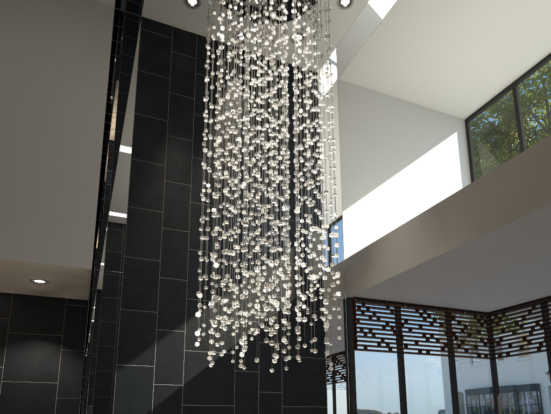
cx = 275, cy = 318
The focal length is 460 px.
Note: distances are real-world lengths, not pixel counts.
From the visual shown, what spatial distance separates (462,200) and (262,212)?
1764mm

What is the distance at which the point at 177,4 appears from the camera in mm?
5276

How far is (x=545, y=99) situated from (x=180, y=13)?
470 cm

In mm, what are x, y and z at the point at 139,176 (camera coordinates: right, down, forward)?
(-1475, -1540, 5019)

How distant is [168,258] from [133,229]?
0.46 meters

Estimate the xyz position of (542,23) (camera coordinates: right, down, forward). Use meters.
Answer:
(3.18, -3.52, 5.54)

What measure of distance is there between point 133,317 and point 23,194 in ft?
5.17

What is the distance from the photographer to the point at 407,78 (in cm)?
642

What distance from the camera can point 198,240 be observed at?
5136 mm

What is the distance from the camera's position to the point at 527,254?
14.0ft

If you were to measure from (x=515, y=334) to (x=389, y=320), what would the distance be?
1.69 meters

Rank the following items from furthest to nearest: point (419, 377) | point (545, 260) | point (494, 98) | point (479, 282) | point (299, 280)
point (494, 98)
point (419, 377)
point (479, 282)
point (545, 260)
point (299, 280)

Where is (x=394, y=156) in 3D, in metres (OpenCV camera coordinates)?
(1.68, -2.29, 6.55)

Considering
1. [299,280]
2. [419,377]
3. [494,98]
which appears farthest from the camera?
[494,98]

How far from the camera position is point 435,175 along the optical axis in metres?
6.79

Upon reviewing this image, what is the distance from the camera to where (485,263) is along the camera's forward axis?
4.49 metres

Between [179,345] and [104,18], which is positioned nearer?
[179,345]

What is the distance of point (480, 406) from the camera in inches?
245

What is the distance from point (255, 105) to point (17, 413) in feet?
14.1

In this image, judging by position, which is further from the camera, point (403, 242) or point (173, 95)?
point (173, 95)

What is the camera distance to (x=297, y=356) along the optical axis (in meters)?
3.86

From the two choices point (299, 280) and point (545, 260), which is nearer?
point (299, 280)

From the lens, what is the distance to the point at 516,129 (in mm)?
6399
